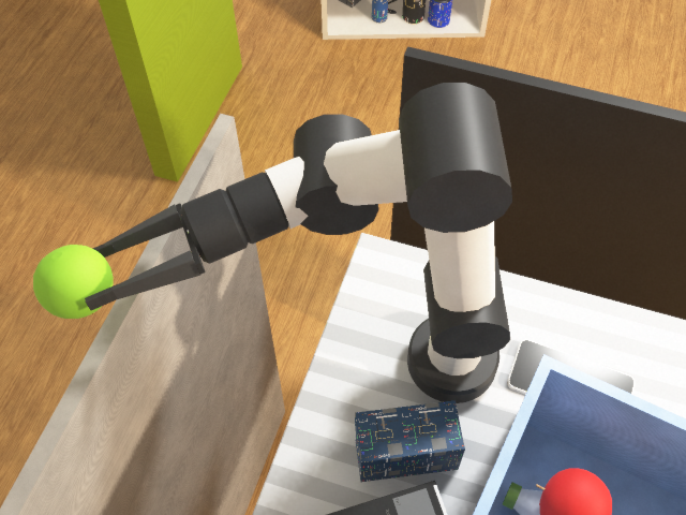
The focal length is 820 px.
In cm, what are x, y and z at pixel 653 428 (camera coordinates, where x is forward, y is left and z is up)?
(90.3, -34.9, -19.2)

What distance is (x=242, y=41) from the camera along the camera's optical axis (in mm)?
2687

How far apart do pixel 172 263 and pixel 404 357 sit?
388 millimetres

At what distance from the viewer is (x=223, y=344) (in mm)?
1347

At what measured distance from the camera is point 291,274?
220.2cm

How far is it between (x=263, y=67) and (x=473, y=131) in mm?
2023

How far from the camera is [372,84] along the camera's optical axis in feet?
8.469

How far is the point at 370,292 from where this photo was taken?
1166 mm

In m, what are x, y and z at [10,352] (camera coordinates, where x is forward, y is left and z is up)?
(2.084, 0.834, -0.238)

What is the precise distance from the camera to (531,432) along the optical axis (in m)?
1.047

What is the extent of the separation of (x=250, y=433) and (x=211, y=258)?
89.0cm

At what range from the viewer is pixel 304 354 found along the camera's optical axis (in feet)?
6.799

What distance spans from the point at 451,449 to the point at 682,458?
0.866 feet

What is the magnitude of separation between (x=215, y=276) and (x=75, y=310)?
369 mm

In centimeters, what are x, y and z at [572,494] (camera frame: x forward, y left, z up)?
(87.7, -25.0, -25.7)

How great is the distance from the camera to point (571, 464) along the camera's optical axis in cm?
102.4

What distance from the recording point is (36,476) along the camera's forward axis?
84.8 cm

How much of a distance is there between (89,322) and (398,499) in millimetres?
1370
